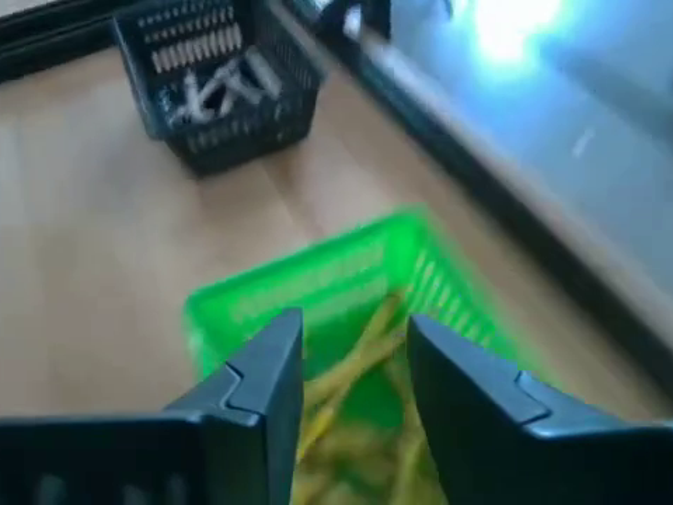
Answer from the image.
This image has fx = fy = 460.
[INFO] L/R offset to the black bin at (219, 84) (inches): 3.7 left
[INFO] L/R offset to the green bin at (289, 286) (inches): 1.0 left
[INFO] the black bin at (219, 84) range from camera (inches): 13.9
[INFO] the green bin at (289, 286) z-depth (inches): 8.2
[INFO] the black bin at (219, 84) height off gripper centerline, wrist view (inches): 2.2 up
